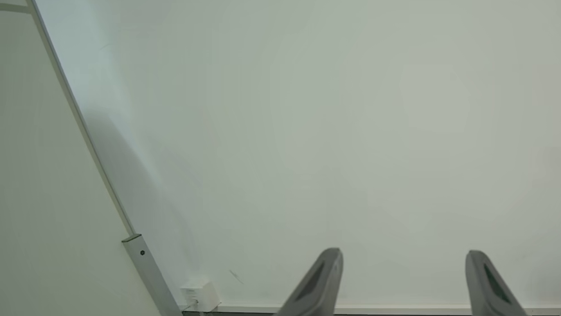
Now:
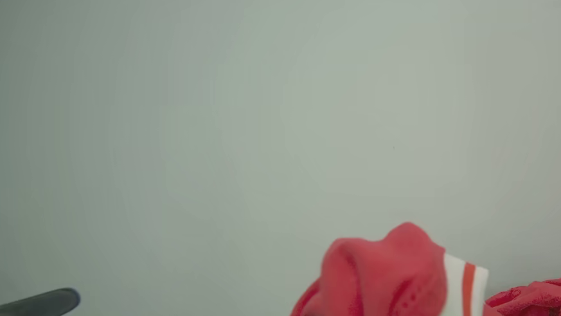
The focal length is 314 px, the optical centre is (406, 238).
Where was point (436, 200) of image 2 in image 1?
out of view
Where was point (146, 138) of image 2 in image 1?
[283, 67]
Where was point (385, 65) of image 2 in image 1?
out of view
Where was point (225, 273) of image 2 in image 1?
[350, 210]
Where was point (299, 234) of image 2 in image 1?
[425, 173]
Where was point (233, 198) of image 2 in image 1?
[363, 132]
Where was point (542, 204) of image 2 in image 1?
out of view
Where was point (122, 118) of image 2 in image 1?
[262, 46]
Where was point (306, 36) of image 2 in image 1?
out of view
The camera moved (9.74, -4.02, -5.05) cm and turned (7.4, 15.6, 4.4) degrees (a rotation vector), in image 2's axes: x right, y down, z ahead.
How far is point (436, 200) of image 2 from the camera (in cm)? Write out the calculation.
Match in image 1: out of view, so can't triangulate
Estimated depth ≈ 72.9 cm
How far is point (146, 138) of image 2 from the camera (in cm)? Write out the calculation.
Match in image 1: (283, 67)
Lens distortion: too large to triangulate
Estimated depth ≈ 65.3 cm
